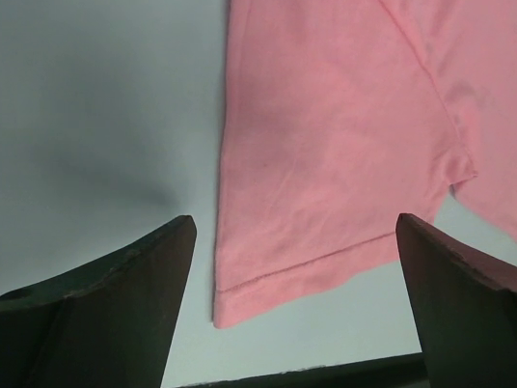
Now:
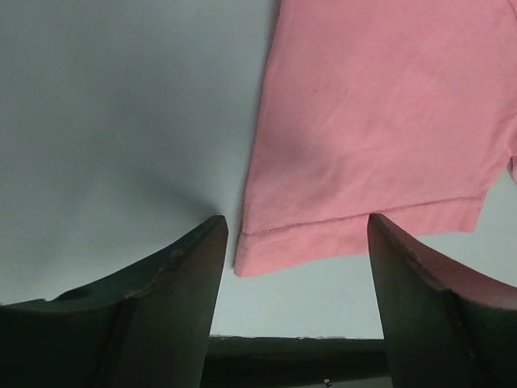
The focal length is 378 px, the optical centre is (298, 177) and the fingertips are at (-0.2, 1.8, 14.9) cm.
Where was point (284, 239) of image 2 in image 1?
[255, 289]
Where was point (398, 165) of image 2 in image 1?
[349, 210]
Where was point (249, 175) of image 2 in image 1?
[217, 241]
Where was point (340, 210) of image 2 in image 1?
[301, 257]
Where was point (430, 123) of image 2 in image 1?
[371, 171]
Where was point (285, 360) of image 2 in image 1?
out of view
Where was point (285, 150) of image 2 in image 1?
[247, 215]
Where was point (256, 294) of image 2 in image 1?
[236, 341]
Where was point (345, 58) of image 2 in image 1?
[288, 135]
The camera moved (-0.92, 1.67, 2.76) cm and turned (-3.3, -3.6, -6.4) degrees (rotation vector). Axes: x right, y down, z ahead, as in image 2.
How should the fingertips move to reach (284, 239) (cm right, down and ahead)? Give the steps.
Match in image 1: (255, 289)
Lens distortion: small
Corrected for the turn = (255, 289) rotated by (3.3, 3.6, 6.4) degrees = (269, 261)
Parallax in y = 261 - 239 = 22 px
Pixels from centre = 261 - 177 = 84 px
Depth = (focal length * move down - pixels from centre * move ahead) / parallax = (378 * 1.67 - 84 * 2.76) / 22 = (631.26 - 231.84) / 22 = 399.42 / 22 = 18.2 cm
Right of the camera = (x - centre x) * depth / focal length = (284 - 298) * 18.2 / 378 = -0.7 cm
Down from the camera = (y - centre y) * depth / focal length = (239 - 177) * 18.2 / 378 = 3.0 cm
From the fingertips = (right, down, depth) - fingertips = (-0.7, 3.0, 18.2) - (-0.2, 1.8, 14.9) = (-0.5, 1.2, 3.3) cm
Between the fingers? no
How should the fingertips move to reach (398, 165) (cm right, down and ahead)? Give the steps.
Match in image 1: (349, 210)
Lens distortion: small
Corrected for the turn = (349, 210) rotated by (3.3, 3.6, 6.4) degrees = (370, 195)
Parallax in y = 195 - 165 = 30 px
Pixels from centre = 195 - 177 = 18 px
Depth = (focal length * move down - pixels from centre * move ahead) / parallax = (378 * 1.67 - 18 * 2.76) / 30 = (631.26 - 49.68) / 30 = 581.58 / 30 = 19.4 cm
Right of the camera = (x - centre x) * depth / focal length = (398 - 298) * 19.4 / 378 = 5.1 cm
Down from the camera = (y - centre y) * depth / focal length = (165 - 177) * 19.4 / 378 = -0.6 cm
From the fingertips = (right, down, depth) - fingertips = (5.1, -0.6, 19.4) - (-0.2, 1.8, 14.9) = (5.3, -2.4, 4.5) cm
Between the fingers? no
